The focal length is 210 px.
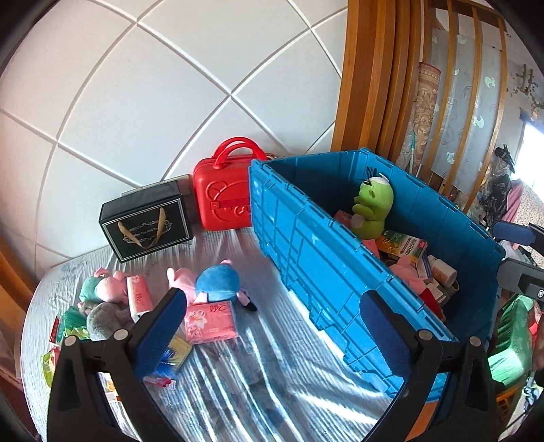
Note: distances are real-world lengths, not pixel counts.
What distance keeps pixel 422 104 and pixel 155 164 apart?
1.40 metres

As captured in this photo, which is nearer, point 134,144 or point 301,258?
point 301,258

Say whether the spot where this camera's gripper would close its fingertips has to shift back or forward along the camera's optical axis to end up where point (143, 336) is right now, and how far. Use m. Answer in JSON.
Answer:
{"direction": "back", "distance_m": 0.064}

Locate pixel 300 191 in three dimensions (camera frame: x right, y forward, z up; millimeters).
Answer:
(49, 355, 68)

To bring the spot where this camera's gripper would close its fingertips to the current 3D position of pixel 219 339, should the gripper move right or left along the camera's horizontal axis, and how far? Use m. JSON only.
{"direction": "left", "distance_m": 0.114}

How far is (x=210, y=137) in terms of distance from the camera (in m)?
0.62

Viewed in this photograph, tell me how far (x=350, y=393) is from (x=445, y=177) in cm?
155.8

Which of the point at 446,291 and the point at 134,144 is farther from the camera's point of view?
the point at 134,144

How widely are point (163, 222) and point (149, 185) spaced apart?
16.0 centimetres

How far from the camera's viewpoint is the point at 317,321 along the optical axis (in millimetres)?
395

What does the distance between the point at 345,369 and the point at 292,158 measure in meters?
0.53

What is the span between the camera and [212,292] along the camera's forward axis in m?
0.45

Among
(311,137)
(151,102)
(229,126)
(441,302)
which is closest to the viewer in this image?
(441,302)

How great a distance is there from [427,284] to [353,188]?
1.343 feet

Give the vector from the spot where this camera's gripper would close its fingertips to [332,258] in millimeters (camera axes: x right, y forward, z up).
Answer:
(86, 159, -6)

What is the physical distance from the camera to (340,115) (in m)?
0.72

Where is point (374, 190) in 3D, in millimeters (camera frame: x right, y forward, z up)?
(266, 489, 103)

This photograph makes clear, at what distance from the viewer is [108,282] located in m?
0.41

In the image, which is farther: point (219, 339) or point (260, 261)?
point (260, 261)

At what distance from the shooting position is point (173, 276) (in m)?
0.45

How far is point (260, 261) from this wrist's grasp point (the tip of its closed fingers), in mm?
496

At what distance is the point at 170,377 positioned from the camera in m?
0.34

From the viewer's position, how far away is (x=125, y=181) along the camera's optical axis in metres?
0.55

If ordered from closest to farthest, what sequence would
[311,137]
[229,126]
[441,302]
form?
1. [441,302]
2. [229,126]
3. [311,137]

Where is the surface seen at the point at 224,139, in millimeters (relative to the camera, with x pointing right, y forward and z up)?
(-159, 653, 311)

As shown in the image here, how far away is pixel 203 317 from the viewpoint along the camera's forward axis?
1.360 ft

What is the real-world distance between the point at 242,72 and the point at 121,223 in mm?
591
